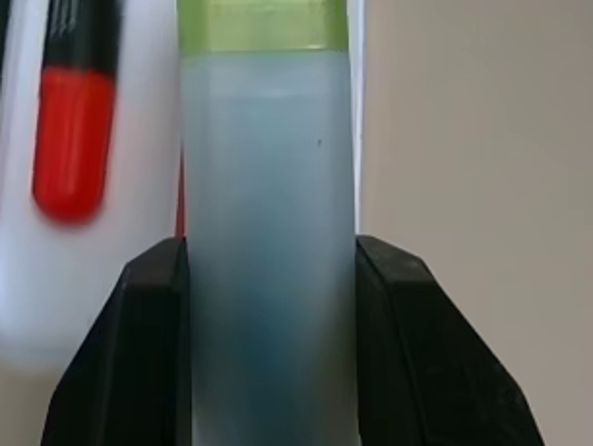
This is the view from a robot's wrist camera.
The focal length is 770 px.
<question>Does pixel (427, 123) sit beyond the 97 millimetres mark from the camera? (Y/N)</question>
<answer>Y</answer>
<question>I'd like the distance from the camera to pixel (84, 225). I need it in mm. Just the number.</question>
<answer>169</answer>
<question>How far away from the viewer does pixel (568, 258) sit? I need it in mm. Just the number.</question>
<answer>171</answer>
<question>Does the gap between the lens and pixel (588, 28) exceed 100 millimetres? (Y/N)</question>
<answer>Y</answer>
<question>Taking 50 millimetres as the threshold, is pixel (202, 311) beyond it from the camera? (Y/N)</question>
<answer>Y</answer>
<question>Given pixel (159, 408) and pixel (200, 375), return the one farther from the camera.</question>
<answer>pixel (200, 375)</answer>
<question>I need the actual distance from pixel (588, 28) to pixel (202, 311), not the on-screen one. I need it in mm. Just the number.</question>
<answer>125</answer>
